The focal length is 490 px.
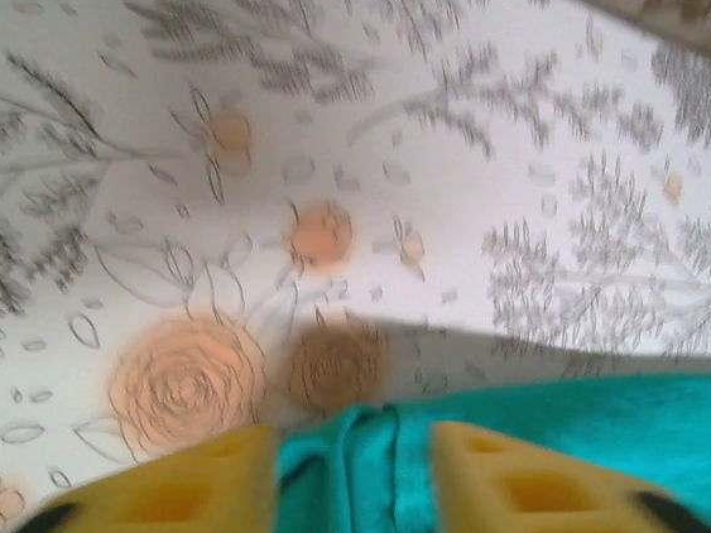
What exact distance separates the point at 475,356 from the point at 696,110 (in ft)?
0.46

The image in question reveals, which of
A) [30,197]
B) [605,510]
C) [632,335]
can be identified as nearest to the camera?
[605,510]

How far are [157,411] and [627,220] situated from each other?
0.568 feet

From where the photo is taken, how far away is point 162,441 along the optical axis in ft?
0.42

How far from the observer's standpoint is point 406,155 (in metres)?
0.15

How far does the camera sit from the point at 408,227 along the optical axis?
15.4cm

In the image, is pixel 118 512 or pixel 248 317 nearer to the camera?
pixel 118 512

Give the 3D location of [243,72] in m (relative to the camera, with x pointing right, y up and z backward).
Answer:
(-0.032, 0.055, -0.138)

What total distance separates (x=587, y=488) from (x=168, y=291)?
4.14 inches

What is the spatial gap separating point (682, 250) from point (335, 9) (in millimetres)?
160

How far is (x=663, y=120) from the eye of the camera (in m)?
0.19

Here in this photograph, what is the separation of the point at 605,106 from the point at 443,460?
0.16 meters

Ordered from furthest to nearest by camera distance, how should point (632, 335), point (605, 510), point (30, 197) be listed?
point (632, 335) → point (30, 197) → point (605, 510)

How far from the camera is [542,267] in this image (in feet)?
0.56

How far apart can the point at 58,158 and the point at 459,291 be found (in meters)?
0.12

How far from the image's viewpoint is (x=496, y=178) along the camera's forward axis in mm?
166

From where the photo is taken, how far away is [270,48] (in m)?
0.14

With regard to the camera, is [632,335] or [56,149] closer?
[56,149]

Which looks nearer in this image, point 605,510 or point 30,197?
point 605,510

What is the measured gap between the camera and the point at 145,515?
70 mm

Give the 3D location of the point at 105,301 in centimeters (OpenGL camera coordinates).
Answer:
(-6.4, -0.9, -12.4)

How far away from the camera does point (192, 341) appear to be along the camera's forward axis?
5.16 inches

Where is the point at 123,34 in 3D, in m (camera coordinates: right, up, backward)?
(-0.061, 0.061, -0.127)
